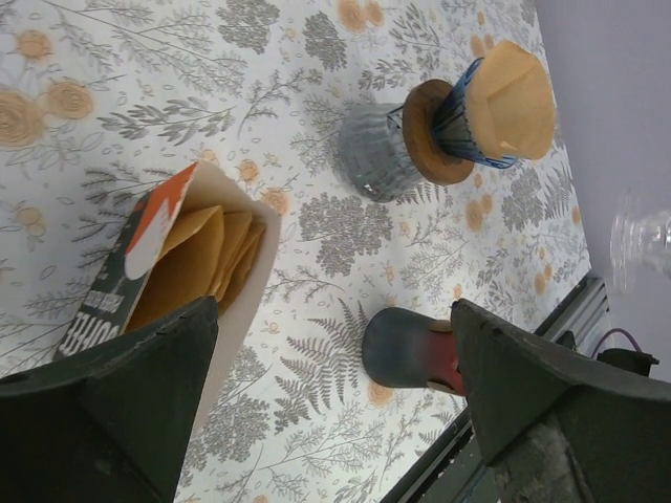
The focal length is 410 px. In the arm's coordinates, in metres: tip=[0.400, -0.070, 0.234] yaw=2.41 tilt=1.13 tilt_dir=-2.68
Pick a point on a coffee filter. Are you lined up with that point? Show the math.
Coffee filter: pixel (195, 262)
Spot straight below the gripper: (161, 306)
Gap right in the image ≈ -0.009 m, ignoring height (the point only appears right of the landing spot because of the viewpoint)
Gap up in the image ≈ 0.027 m
Image right, in the arm's axes = (cos(yaw), sin(yaw)) = (cos(2.41), sin(2.41)) = (-0.744, 0.668)
Image up, in the arm's axes = (-sin(yaw), cos(yaw)) = (-0.668, -0.744)
Move = gap right × image right + gap up × image up = -0.009 × (-0.744, 0.668) + 0.027 × (-0.668, -0.744) = (-0.011, -0.026) m
Goal = tip + move = (0.400, -0.070) + (-0.011, -0.026) = (0.389, -0.096) m
Distance to move = √((-0.011)² + (-0.026)²) = 0.028 m
Lined up (within 0.02 m)? 0.028 ≥ 0.02, so no
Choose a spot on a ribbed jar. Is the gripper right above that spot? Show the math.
Ribbed jar: pixel (377, 157)
Spot straight below the gripper: (161, 306)
Gap right in the image ≈ 0.173 m
Gap up in the image ≈ 0.146 m
Image right, in the arm's axes = (cos(yaw), sin(yaw)) = (cos(2.41), sin(2.41)) = (-0.744, 0.668)
Image up, in the arm's axes = (-sin(yaw), cos(yaw)) = (-0.668, -0.744)
Move = gap right × image right + gap up × image up = 0.173 × (-0.744, 0.668) + 0.146 × (-0.668, -0.744) = (-0.226, 0.007) m
Goal = tip + move = (0.400, -0.070) + (-0.226, 0.007) = (0.174, -0.063) m
Distance to move = √((-0.226)² + 0.007²) = 0.226 m
Lined up (within 0.02 m)? 0.226 ≥ 0.02, so no
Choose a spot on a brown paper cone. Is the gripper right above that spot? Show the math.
Brown paper cone: pixel (514, 95)
Spot straight below the gripper: (161, 306)
Gap right in the image ≈ 0.243 m
Gap up in the image ≈ 0.192 m
Image right, in the arm's axes = (cos(yaw), sin(yaw)) = (cos(2.41), sin(2.41)) = (-0.744, 0.668)
Image up, in the arm's axes = (-sin(yaw), cos(yaw)) = (-0.668, -0.744)
Move = gap right × image right + gap up × image up = 0.243 × (-0.744, 0.668) + 0.192 × (-0.668, -0.744) = (-0.309, 0.019) m
Goal = tip + move = (0.400, -0.070) + (-0.309, 0.019) = (0.091, -0.051) m
Distance to move = √((-0.309)² + 0.019²) = 0.310 m
Lined up (within 0.02 m)? 0.310 ≥ 0.02, so no
